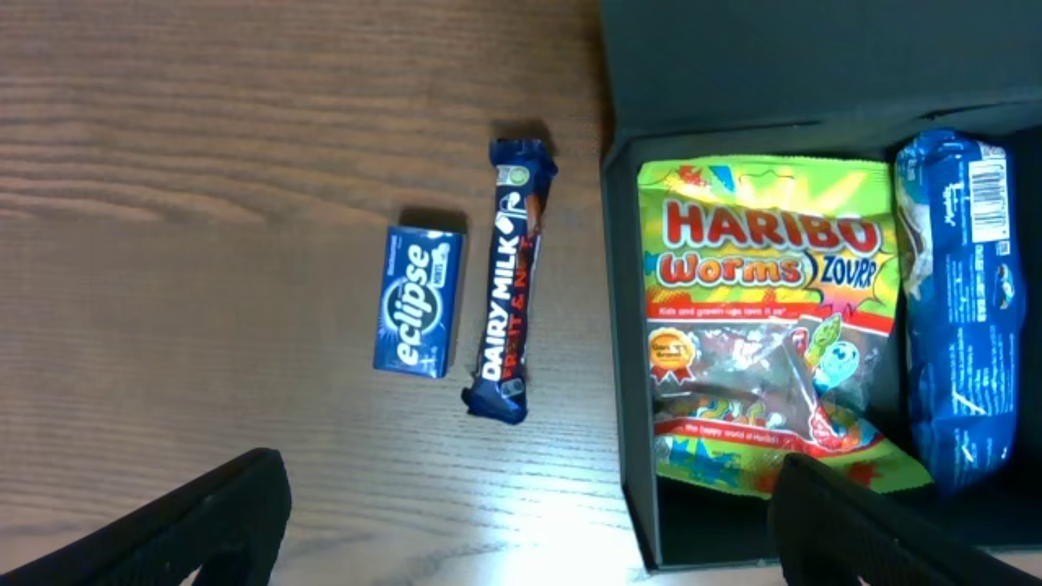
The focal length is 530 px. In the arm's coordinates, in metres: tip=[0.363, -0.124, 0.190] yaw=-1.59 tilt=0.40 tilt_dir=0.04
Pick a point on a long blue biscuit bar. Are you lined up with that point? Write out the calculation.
Long blue biscuit bar: pixel (961, 258)
Spot straight below the gripper: (530, 336)
Offset right in the picture ≈ 0.196 m
Offset up in the picture ≈ 0.044 m
Picture right, in the arm's axes = (cos(yaw), sin(yaw)) = (cos(-1.59), sin(-1.59)) = (-0.019, -1.000)
Picture up, in the arm's axes = (-sin(yaw), cos(yaw)) = (1.000, -0.019)
Move = offset right × picture right + offset up × picture up = 0.196 × (-0.019, -1.000) + 0.044 × (1.000, -0.019) = (0.040, -0.197) m
Goal = tip + move = (0.363, -0.124) + (0.040, -0.197) = (0.403, -0.321) m
Length of the move = √(0.040² + (-0.197)²) = 0.201 m
Lined up (within 0.02 m)? 0.201 ≥ 0.02, so no
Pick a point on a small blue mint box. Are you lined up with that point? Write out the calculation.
Small blue mint box: pixel (425, 251)
Spot straight below the gripper: (530, 336)
Offset right in the picture ≈ -0.054 m
Offset up in the picture ≈ 0.044 m
Picture right, in the arm's axes = (cos(yaw), sin(yaw)) = (cos(-1.59), sin(-1.59)) = (-0.019, -1.000)
Picture up, in the arm's axes = (-sin(yaw), cos(yaw)) = (1.000, -0.019)
Move = offset right × picture right + offset up × picture up = -0.054 × (-0.019, -1.000) + 0.044 × (1.000, -0.019) = (0.045, 0.053) m
Goal = tip + move = (0.363, -0.124) + (0.045, 0.053) = (0.408, -0.071) m
Length of the move = √(0.045² + 0.053²) = 0.070 m
Lined up (within 0.02 m)? 0.070 ≥ 0.02, so no
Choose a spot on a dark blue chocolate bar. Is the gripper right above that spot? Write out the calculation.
Dark blue chocolate bar: pixel (526, 170)
Spot straight below the gripper: (530, 336)
Offset right in the picture ≈ -0.003 m
Offset up in the picture ≈ 0.085 m
Picture right, in the arm's axes = (cos(yaw), sin(yaw)) = (cos(-1.59), sin(-1.59)) = (-0.019, -1.000)
Picture up, in the arm's axes = (-sin(yaw), cos(yaw)) = (1.000, -0.019)
Move = offset right × picture right + offset up × picture up = -0.003 × (-0.019, -1.000) + 0.085 × (1.000, -0.019) = (0.085, 0.001) m
Goal = tip + move = (0.363, -0.124) + (0.085, 0.001) = (0.448, -0.123) m
Length of the move = √(0.085² + 0.001²) = 0.085 m
Lined up (within 0.02 m)? 0.085 ≥ 0.02, so no
